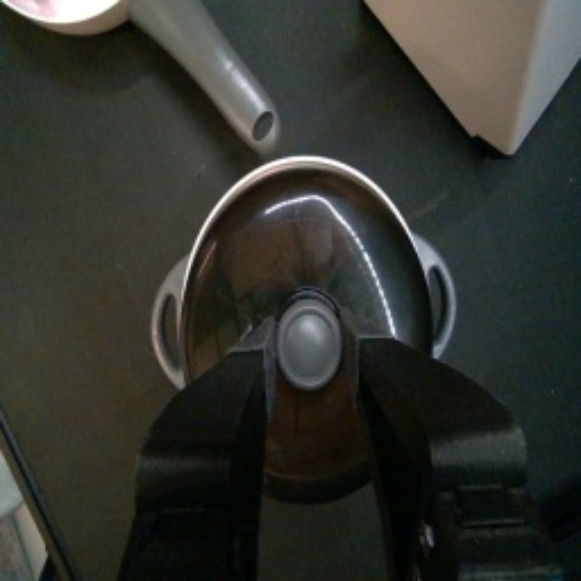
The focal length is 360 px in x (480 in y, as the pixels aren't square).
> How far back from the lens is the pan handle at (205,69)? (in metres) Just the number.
0.190
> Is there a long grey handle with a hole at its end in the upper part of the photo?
Yes, there is.
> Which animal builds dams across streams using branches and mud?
The beaver
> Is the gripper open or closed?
The gripper is partly open, with its two fingers on either side of a round grey knob.
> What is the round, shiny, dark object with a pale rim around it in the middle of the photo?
A pot lid
